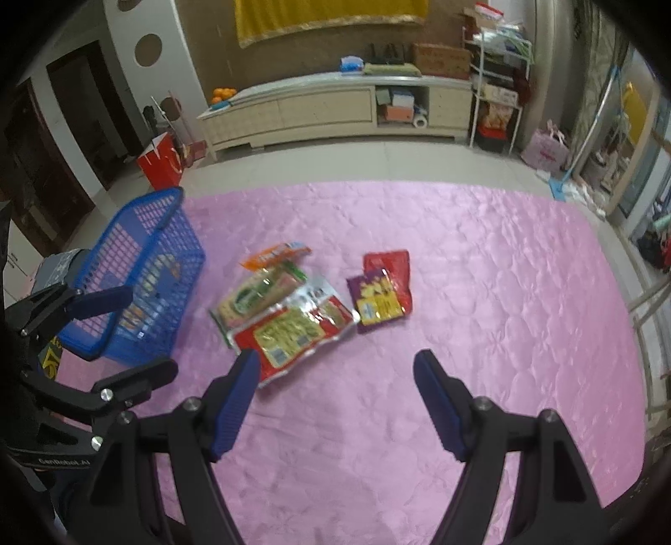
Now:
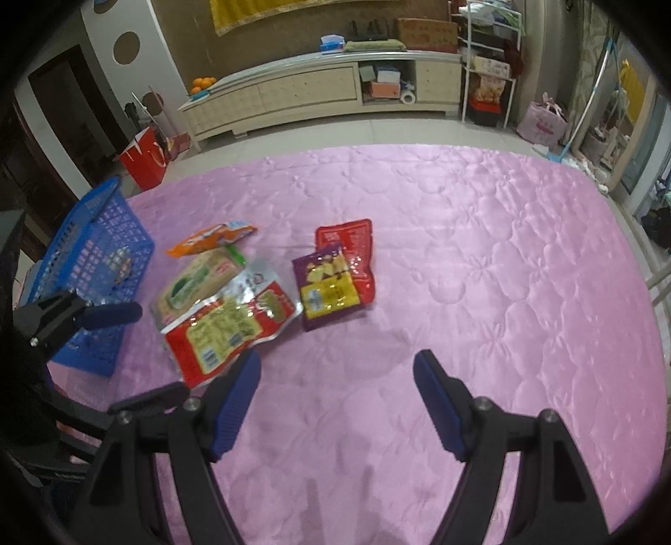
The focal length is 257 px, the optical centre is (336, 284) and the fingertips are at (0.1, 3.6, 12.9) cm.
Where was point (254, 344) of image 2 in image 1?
[320, 344]
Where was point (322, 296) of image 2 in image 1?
[374, 308]
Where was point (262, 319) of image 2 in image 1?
[325, 324]
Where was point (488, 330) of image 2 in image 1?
[492, 335]
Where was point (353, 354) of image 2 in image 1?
[397, 352]
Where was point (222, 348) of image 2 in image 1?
[290, 347]
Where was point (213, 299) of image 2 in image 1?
[278, 307]
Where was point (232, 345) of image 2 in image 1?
[299, 345]
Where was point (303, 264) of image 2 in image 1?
[357, 282]
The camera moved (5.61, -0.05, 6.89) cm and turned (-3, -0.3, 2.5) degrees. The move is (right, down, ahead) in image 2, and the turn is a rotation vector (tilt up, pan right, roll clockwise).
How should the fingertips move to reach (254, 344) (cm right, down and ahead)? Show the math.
Same point in image 1: (320, 344)
Lens distortion: small
Without the rotation = (320, 344) rotated by (3, 0.3, -2.5) degrees = (324, 331)
Disparity in x = 324 - 254 = 70 px
Pixels from centre = 324 - 336 = -12 px
Depth = (focal length * move right - pixels from centre * move ahead) / disparity = (257 * 5.61 - (-12) * 6.89) / 70 = (1441.77 - (-82.68)) / 70 = 1524.45 / 70 = 21.8 cm
Right of the camera ~ -7.4 cm
Down from the camera ~ 5.3 cm
From the fingertips = (right, down, depth) - fingertips = (-7.4, 5.3, 21.8) - (0.1, 3.6, 12.9) = (-7.5, 1.7, 8.9) cm
Is that point where the fingertips would close? no
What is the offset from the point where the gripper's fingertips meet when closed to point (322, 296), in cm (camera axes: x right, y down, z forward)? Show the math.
Same point in image 1: (374, 308)
Lens distortion: small
Without the rotation = (374, 308) rotated by (3, 0.3, -2.5) degrees = (376, 293)
Disparity in x = 376 - 322 = 54 px
Pixels from centre = 376 - 336 = 40 px
Depth = (focal length * move right - pixels from centre * move ahead) / disparity = (257 * 5.61 - 40 * 6.89) / 54 = (1441.77 - 275.6) / 54 = 1166.17 / 54 = 21.6 cm
Right of the camera = (x - centre x) * depth / focal length = (322 - 336) * 21.6 / 257 = -1.2 cm
Down from the camera = (y - centre y) * depth / focal length = (296 - 284) * 21.6 / 257 = 1.0 cm
From the fingertips = (right, down, depth) - fingertips = (-1.2, 1.0, 21.6) - (0.1, 3.6, 12.9) = (-1.3, -2.6, 8.7) cm
Is that point where the fingertips would close? no
